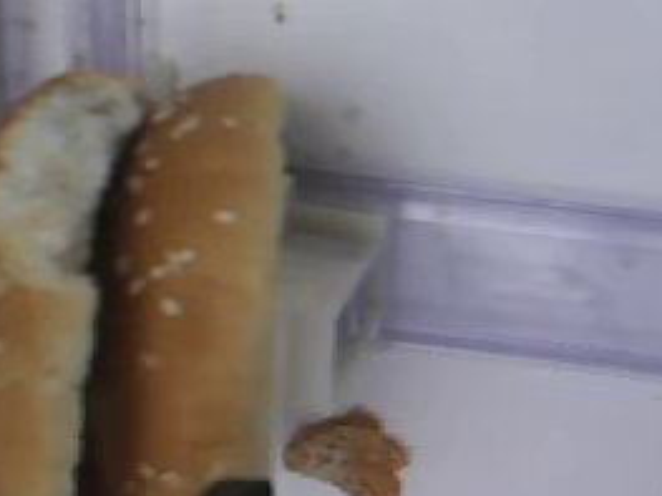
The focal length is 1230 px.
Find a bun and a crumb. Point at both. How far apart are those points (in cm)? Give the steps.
Bun: at (18, 303), depth: about 15.0 cm
Crumb: at (348, 449), depth: about 25.5 cm
Difference across the image: about 4.6 cm
Depth difference = 25.5 - 15.0 = 10.5 cm
Distance = sqrt(difference across the image^2 + depth difference^2) = sqrt(4.6^2 + 10.5^2) = 11.5 cm
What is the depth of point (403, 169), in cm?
23.1
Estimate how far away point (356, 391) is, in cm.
25.1
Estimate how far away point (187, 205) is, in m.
0.165
